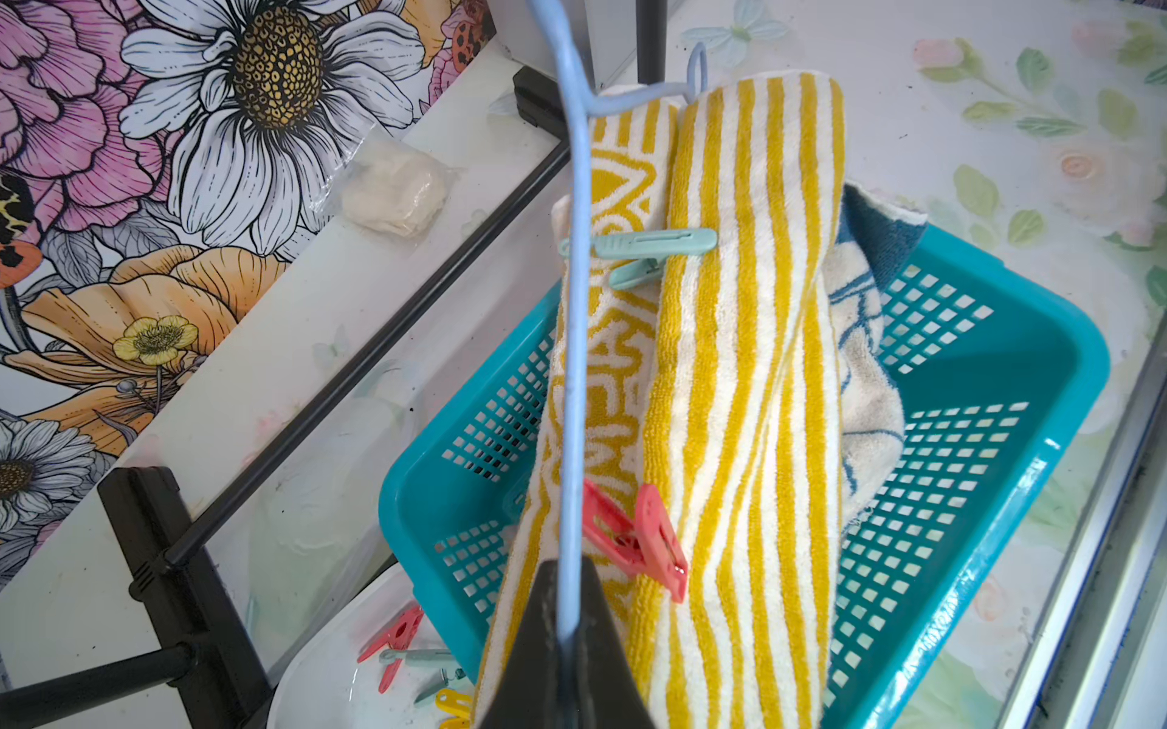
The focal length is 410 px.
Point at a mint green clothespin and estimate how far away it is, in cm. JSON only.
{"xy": [650, 246], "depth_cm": 21.0}
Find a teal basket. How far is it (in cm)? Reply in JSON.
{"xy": [994, 358], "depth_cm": 25.0}
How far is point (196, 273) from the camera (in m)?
0.43
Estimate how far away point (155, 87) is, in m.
0.34
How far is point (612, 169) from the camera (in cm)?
25.4
